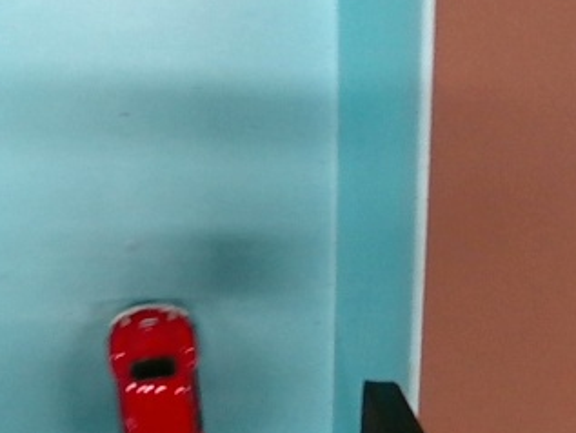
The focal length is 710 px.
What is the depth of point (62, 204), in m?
0.367
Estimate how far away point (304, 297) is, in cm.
38.7
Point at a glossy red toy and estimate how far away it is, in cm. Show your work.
Location: (153, 335)
Edges: (121, 402), (197, 395)
Size in pixels = √((197 − 121)² + (402 − 395)²) = 76 px
Actual size ≈ 3.8 cm
Distance = focal length × actual size / size in pixels = 710 × 3.8 / 76 = 35.5 cm
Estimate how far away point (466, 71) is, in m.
0.372
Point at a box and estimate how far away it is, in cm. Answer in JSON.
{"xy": [64, 120], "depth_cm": 35.9}
